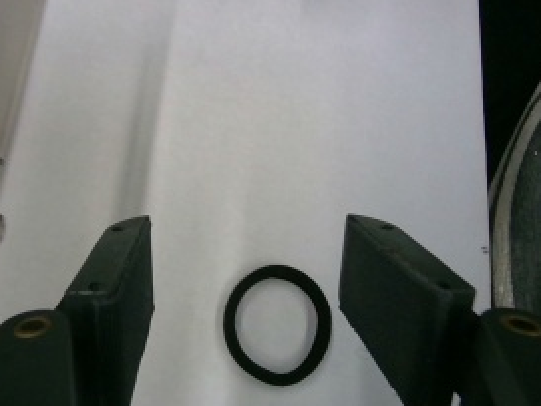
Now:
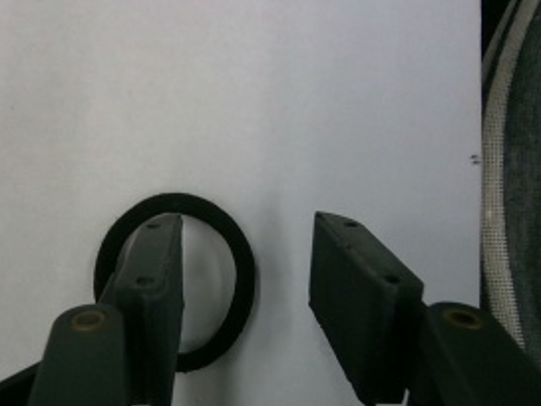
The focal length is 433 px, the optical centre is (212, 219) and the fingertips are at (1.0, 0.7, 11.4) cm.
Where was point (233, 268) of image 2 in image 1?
[315, 316]
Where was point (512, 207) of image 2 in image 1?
[518, 285]
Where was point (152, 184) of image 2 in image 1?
[260, 258]
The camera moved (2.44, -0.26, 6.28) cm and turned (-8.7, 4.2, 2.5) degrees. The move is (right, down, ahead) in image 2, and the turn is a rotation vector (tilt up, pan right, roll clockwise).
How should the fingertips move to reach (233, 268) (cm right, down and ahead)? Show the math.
In image 1: (315, 316)
Lens distortion: small
Without the rotation = (315, 316) rotated by (8.7, -4.2, -2.5) degrees = (283, 244)
Shift in x = 283 - 233 = 50 px
Pixels from centre = 283 - 212 = 71 px
Depth = (focal length × move right - pixels from centre × move ahead) / shift = (433 × 2.44 - 71 × 6.28) / 50 = (1056.52 - 445.88) / 50 = 610.64 / 50 = 12.2 cm
Right of the camera = (x - centre x) × depth / focal length = (233 - 212) × 12.2 / 433 = 0.6 cm
Down from the camera = (y - centre y) × depth / focal length = (268 - 219) × 12.2 / 433 = 1.4 cm
From the fingertips = (right, down, depth) - fingertips = (0.6, 1.4, 12.2) - (1.0, 0.7, 11.4) = (-0.4, 0.7, 0.8) cm
Between the fingers? maybe
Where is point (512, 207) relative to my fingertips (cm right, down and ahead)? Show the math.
In image 1: (518, 285)
Lens distortion: small
Without the rotation = (518, 285) rotated by (8.7, -4.2, -2.5) degrees = (471, 205)
Shift in x = 471 - 512 = -41 px
Pixels from centre = 471 - 212 = 259 px
Depth = (focal length × move right - pixels from centre × move ahead) / shift = (433 × 2.44 - 259 × 6.28) / (-41) = (1056.52 - 1626.52) / (-41) = -570 / (-41) = 13.9 cm
Right of the camera = (x - centre x) × depth / focal length = (512 - 212) × 13.9 / 433 = 9.6 cm
Down from the camera = (y - centre y) × depth / focal length = (207 - 219) × 13.9 / 433 = -0.4 cm
From the fingertips = (right, down, depth) - fingertips = (9.6, -0.4, 13.9) - (1.0, 0.7, 11.4) = (8.6, -1.1, 2.5) cm
Between the fingers? no
